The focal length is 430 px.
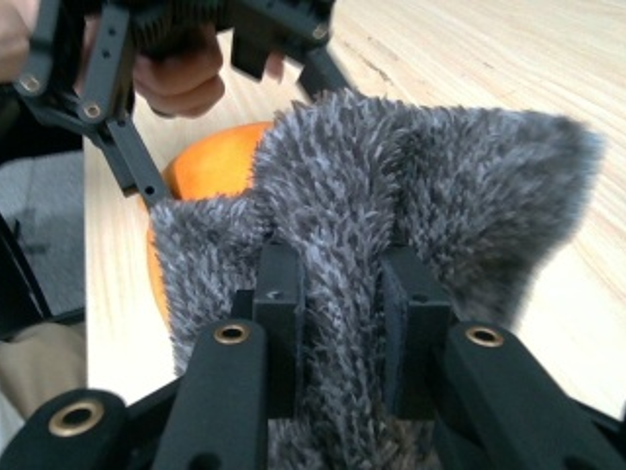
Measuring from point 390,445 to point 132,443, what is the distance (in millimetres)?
49

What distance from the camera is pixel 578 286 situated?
217mm

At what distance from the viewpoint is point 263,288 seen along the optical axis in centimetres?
7.5

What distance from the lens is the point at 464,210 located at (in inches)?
3.55

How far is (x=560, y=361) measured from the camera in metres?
0.193

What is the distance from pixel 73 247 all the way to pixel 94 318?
3.824ft

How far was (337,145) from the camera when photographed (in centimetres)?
8.4

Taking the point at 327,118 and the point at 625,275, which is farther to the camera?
the point at 625,275

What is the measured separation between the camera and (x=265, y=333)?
6.8 cm

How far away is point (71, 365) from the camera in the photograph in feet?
1.003

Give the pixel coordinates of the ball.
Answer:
(214, 167)

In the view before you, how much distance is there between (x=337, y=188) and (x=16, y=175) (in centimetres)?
183.1

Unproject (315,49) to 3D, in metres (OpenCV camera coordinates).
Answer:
(0.001, -0.078, 0.179)

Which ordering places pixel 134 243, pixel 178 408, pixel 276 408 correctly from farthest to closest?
1. pixel 134 243
2. pixel 276 408
3. pixel 178 408

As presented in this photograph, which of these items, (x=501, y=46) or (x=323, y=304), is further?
(x=501, y=46)

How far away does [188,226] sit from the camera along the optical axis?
9.1 centimetres

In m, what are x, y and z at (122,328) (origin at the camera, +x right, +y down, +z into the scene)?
(-0.105, 0.051, 0.227)

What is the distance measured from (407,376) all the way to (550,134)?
0.183 feet

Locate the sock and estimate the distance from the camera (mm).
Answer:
[405, 185], 92 mm
